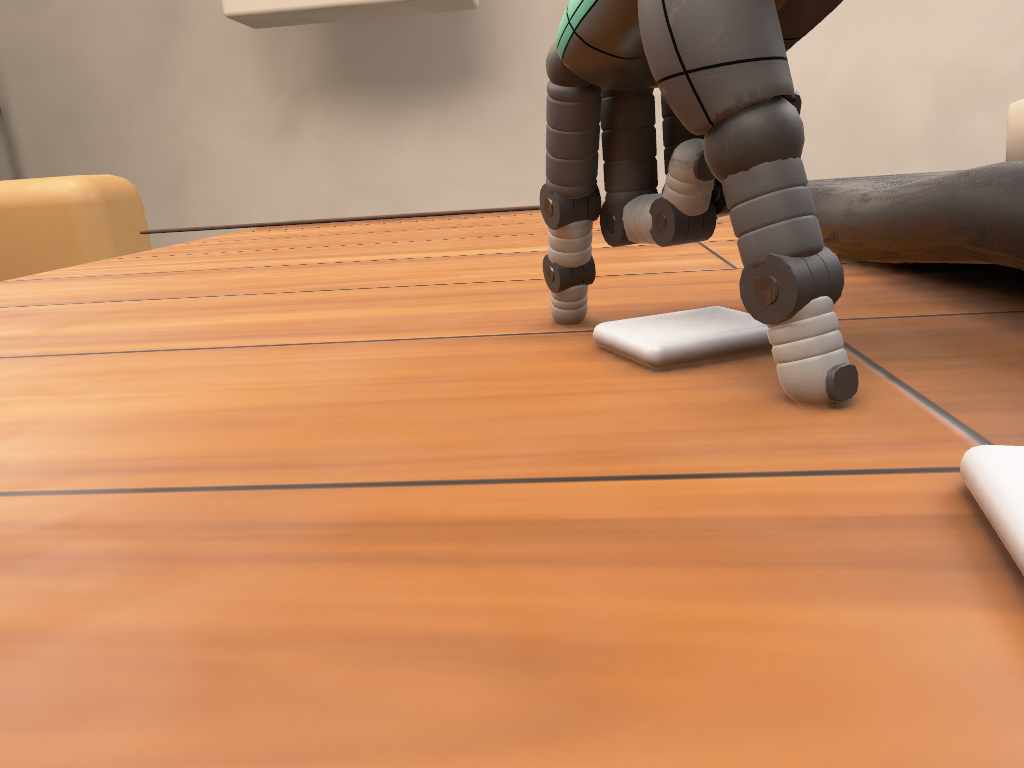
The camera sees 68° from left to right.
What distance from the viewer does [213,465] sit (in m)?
0.165

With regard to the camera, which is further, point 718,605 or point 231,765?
point 718,605

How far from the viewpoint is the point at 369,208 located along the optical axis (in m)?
2.359

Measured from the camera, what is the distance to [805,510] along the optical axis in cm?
12.6

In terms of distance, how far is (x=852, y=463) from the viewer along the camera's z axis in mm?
143

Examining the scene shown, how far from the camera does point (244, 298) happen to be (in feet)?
1.307

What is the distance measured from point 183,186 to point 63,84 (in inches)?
18.05

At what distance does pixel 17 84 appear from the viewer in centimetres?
234.4

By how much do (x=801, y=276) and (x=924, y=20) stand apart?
7.865ft

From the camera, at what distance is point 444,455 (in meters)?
0.161

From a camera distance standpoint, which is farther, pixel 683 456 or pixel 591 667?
pixel 683 456

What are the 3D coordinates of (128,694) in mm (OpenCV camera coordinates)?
(-46, 37, 92)

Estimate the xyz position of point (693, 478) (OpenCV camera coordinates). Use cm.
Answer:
(3.4, 1.8, 14.2)

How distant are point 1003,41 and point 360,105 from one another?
181.3cm

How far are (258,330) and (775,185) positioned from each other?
216mm

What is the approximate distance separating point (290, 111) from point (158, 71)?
1.368 feet

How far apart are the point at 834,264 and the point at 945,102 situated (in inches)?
94.29

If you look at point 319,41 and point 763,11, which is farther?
point 319,41

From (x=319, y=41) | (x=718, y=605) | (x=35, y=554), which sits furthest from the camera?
(x=319, y=41)

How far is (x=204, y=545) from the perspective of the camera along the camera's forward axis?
0.421 feet

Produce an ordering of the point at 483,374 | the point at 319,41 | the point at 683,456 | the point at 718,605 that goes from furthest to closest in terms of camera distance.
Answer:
the point at 319,41, the point at 483,374, the point at 683,456, the point at 718,605

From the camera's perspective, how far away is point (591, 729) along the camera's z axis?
0.081m

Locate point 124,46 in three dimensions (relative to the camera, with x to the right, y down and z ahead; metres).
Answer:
(-1.165, -1.015, 2.285)
